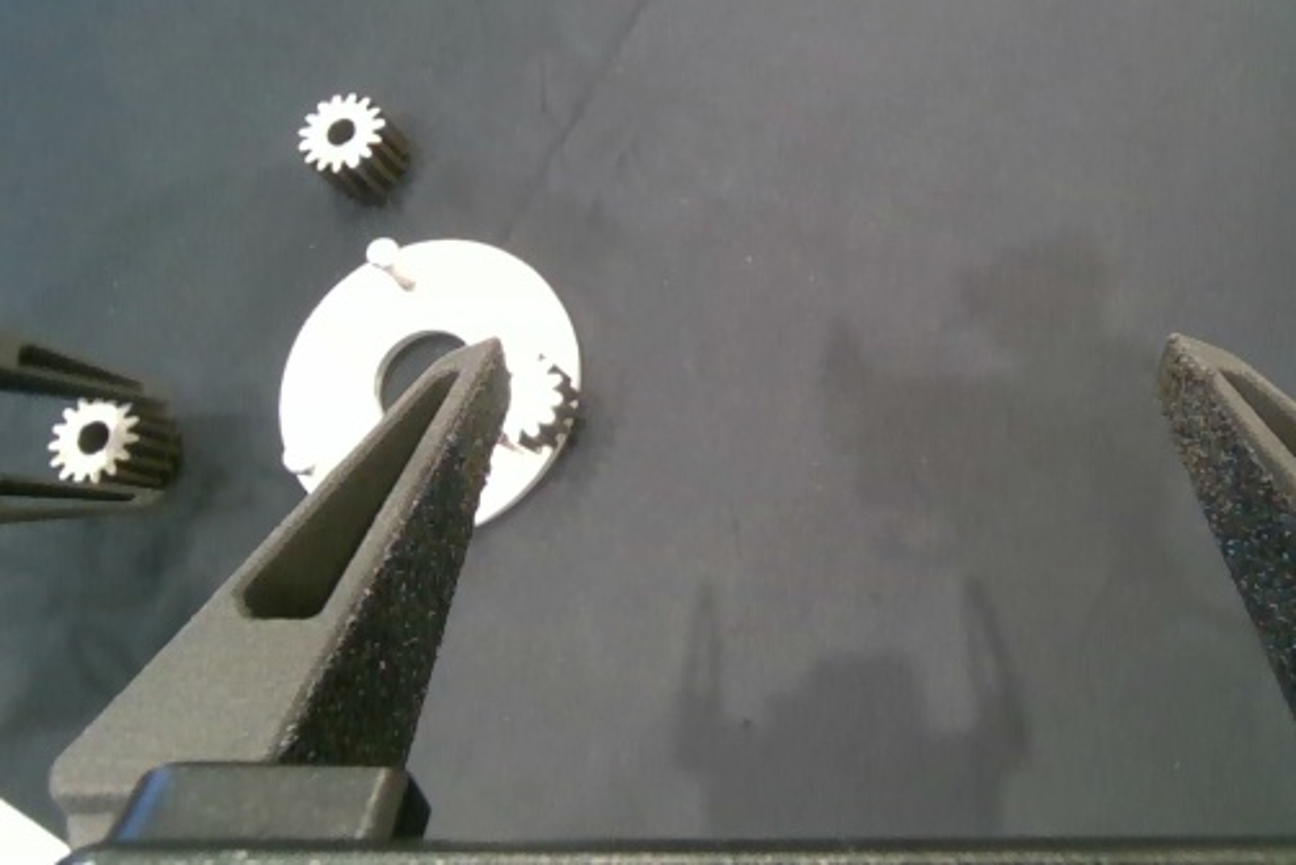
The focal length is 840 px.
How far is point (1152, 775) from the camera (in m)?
0.311
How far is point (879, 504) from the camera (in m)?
0.349
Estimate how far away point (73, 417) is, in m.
0.370
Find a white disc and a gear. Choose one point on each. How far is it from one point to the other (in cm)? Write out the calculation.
White disc: at (447, 285), depth ≈ 38.8 cm
Gear: at (357, 151), depth ≈ 39.7 cm
Offset across the image ≈ 8.0 cm
Depth offset = 39.7 - 38.8 = 0.9 cm
Distance = sqrt(offset across the image^2 + depth offset^2) = sqrt(8.0^2 + 0.9^2) = 8.1 cm
